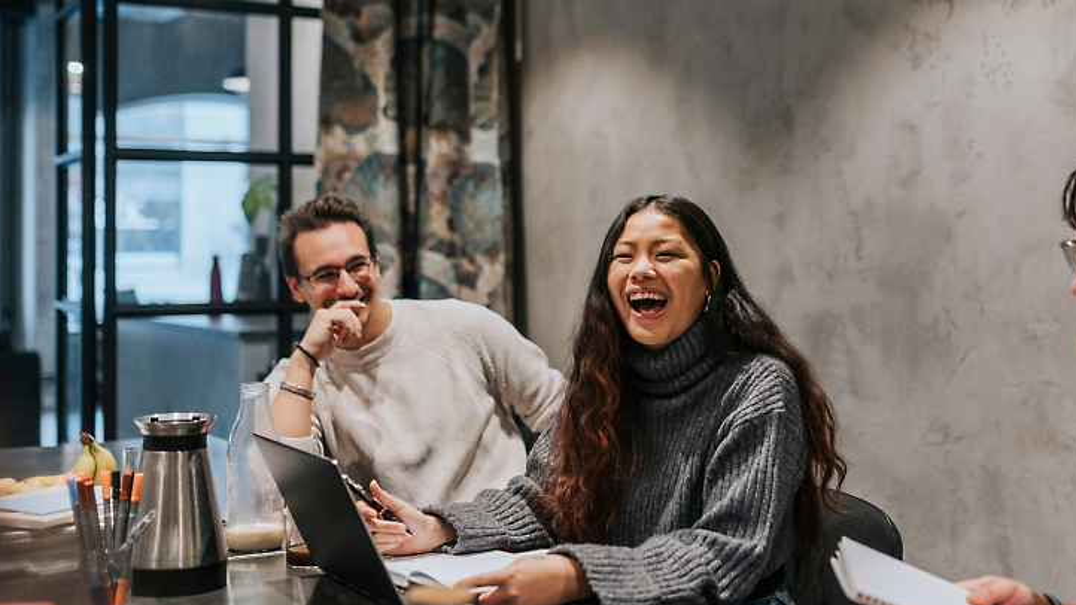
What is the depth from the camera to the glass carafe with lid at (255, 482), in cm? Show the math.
Edges: (256, 382), (255, 552)
Real span across the view ≈ 24.3 cm
Span in the image = √((256 - 255)² + (552 - 382)²) = 170 px
Focal length ≈ 1080 px
Distance = focal length · real span / span in the image = 1080 · 24.3 / 170 = 154.4 cm
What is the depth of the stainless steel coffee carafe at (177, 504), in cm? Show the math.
Edges: (179, 412), (178, 595)
Real span across the view ≈ 22.6 cm
Span in the image = √((179 - 178)² + (595 - 412)²) = 183 px
Distance = focal length · real span / span in the image = 1080 · 22.6 / 183 = 133.4 cm
